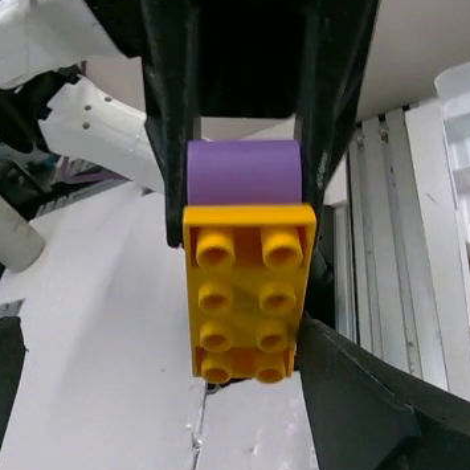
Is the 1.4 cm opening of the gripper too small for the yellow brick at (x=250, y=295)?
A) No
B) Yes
B)
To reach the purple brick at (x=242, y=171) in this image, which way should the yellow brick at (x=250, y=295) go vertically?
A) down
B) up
B)
